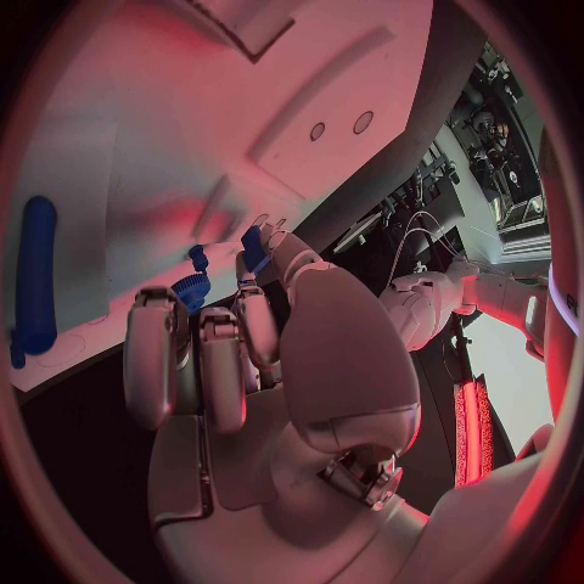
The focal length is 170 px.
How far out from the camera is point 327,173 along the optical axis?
150 mm

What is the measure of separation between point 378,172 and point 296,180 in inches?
8.88

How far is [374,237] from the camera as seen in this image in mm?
2141

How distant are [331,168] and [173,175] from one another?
0.141m

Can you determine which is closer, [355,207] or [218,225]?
[218,225]

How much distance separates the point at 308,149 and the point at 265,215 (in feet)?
0.213

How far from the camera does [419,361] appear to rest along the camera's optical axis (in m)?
1.673

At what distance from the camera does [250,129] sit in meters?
0.072

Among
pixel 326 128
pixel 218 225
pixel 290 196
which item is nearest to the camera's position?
pixel 326 128

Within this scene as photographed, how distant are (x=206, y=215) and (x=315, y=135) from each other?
88mm

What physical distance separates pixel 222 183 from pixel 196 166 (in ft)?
0.072

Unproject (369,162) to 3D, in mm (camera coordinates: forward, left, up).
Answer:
(193, -119, 151)

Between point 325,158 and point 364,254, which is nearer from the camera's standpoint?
point 325,158

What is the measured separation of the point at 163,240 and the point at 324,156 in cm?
13.6

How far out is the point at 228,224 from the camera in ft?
0.399

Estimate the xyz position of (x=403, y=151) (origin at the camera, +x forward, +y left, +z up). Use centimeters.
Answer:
(22.4, -22.4, 21.7)

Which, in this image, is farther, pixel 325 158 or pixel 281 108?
pixel 325 158

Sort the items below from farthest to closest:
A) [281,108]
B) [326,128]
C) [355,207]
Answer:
[355,207]
[326,128]
[281,108]

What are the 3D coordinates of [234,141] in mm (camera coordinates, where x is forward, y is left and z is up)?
(73, 29, 66)

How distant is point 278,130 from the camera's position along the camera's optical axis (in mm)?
77

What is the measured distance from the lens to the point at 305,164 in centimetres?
11.7

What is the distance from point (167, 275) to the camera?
0.126m

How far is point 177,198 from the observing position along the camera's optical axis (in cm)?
7.7
